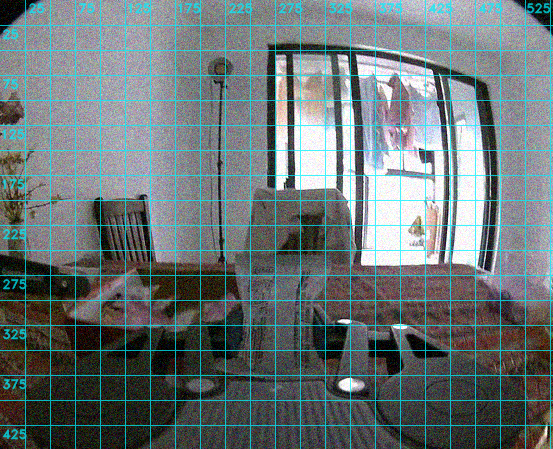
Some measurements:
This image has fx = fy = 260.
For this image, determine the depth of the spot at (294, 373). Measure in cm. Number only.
10.9
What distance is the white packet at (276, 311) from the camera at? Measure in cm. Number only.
12.5
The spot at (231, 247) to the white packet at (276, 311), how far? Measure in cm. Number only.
193.8
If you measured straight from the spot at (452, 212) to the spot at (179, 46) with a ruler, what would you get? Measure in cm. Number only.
270.9
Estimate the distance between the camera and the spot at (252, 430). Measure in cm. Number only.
4.1
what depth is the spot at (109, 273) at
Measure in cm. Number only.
64.0
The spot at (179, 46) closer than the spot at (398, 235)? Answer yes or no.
yes
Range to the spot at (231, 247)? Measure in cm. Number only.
202.8
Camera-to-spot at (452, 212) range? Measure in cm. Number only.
201.0
